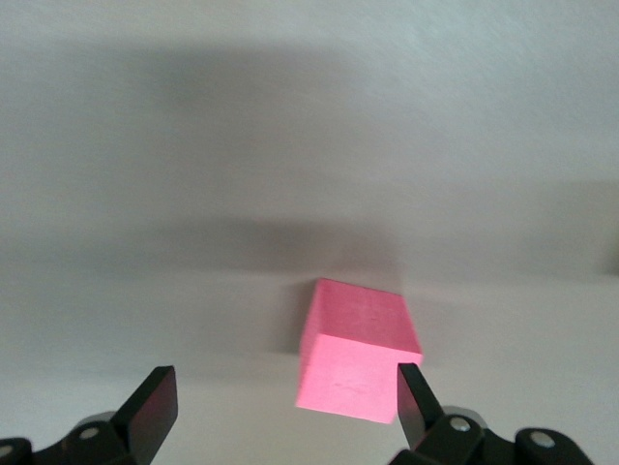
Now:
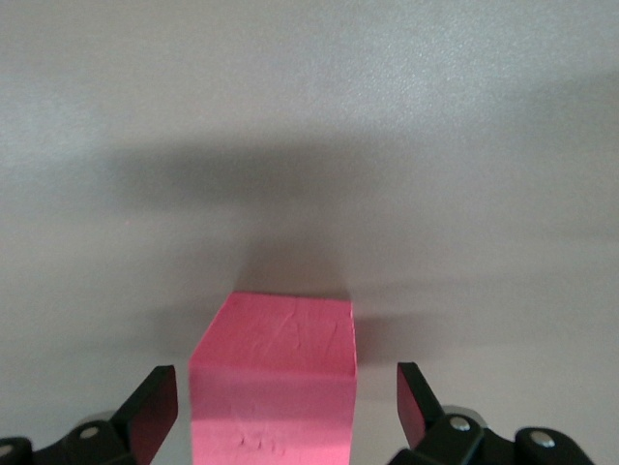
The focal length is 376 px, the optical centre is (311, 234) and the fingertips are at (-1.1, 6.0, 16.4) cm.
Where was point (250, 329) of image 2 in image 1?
[346, 311]
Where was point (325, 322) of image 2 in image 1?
[393, 312]
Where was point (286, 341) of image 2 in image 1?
[372, 322]
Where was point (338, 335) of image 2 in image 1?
[404, 323]
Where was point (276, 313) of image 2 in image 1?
[357, 300]
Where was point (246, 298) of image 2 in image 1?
[332, 285]
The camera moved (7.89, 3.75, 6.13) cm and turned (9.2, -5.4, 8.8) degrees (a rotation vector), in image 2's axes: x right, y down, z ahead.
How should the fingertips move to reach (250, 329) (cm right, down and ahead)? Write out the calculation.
In image 1: (346, 311)
Lens distortion: small
Without the rotation = (346, 311) rotated by (-9.2, 5.4, -8.8) degrees = (402, 369)
Shift in x = 402 - 250 = 152 px
Pixels from centre = 402 - 311 = 91 px
Depth = (focal length × move right - pixels from centre × move ahead) / shift = (376 × 7.89 - 91 × 6.13) / 152 = (2966.64 - 557.83) / 152 = 2408.81 / 152 = 15.8 cm
Right of the camera = (x - centre x) × depth / focal length = (250 - 311) × 15.8 / 376 = -2.6 cm
Down from the camera = (y - centre y) × depth / focal length = (329 - 234) × 15.8 / 376 = 4.0 cm
From the fingertips = (right, down, depth) - fingertips = (-2.6, 4.0, 15.8) - (-1.1, 6.0, 16.4) = (-1.5, -2.0, -0.6) cm
Would closing now pinch that exact spot? no
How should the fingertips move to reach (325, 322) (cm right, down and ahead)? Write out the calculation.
In image 1: (393, 312)
Lens distortion: small
Without the rotation = (393, 312) rotated by (-9.2, 5.4, -8.8) degrees = (452, 363)
Shift in x = 452 - 325 = 127 px
Pixels from centre = 452 - 311 = 141 px
Depth = (focal length × move right - pixels from centre × move ahead) / shift = (376 × 7.89 - 141 × 6.13) / 127 = (2966.64 - 864.33) / 127 = 2102.31 / 127 = 16.6 cm
Right of the camera = (x - centre x) × depth / focal length = (325 - 311) × 16.6 / 376 = 0.6 cm
Down from the camera = (y - centre y) × depth / focal length = (322 - 234) × 16.6 / 376 = 3.9 cm
From the fingertips = (right, down, depth) - fingertips = (0.6, 3.9, 16.6) - (-1.1, 6.0, 16.4) = (1.7, -2.1, 0.2) cm
Would closing now pinch that exact spot? no
